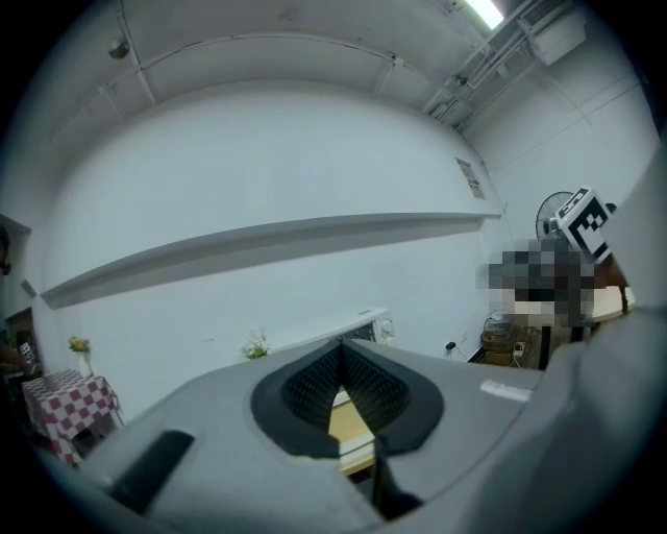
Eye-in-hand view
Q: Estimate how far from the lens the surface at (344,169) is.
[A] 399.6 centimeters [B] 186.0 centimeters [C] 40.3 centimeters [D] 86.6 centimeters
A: [D] 86.6 centimeters
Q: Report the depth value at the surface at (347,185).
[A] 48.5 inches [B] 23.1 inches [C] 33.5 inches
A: [C] 33.5 inches
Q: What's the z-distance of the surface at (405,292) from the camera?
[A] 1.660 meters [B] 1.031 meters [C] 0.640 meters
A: [B] 1.031 meters
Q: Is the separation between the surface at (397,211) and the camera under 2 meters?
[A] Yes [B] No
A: [A] Yes
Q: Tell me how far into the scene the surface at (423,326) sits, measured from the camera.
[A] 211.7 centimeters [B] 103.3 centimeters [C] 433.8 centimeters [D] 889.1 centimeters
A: [B] 103.3 centimeters
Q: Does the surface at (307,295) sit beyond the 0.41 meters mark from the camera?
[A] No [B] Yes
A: [B] Yes
